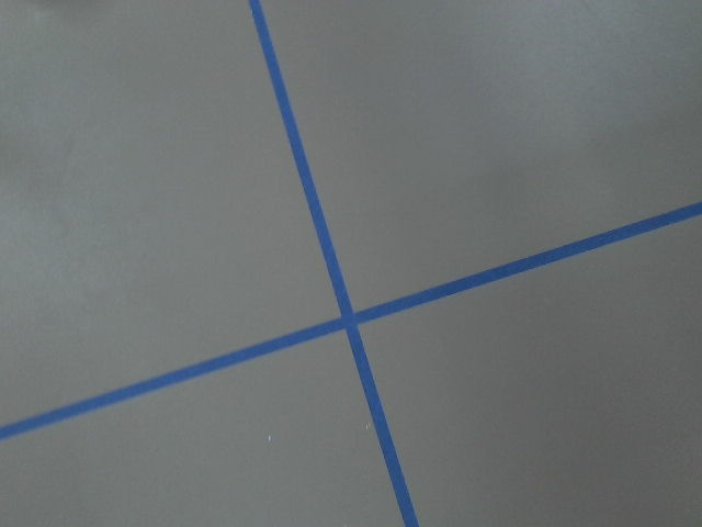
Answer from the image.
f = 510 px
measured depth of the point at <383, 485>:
15.5 inches.
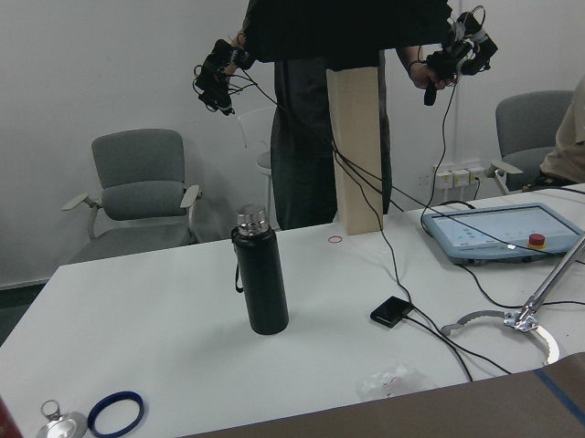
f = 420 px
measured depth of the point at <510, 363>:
22.1 inches.
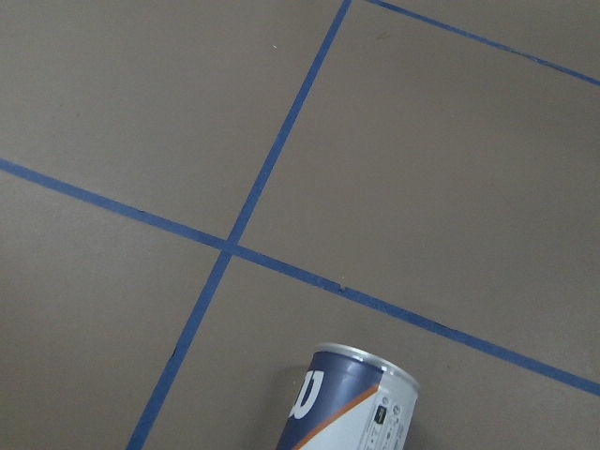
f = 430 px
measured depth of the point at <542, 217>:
17.3 inches.
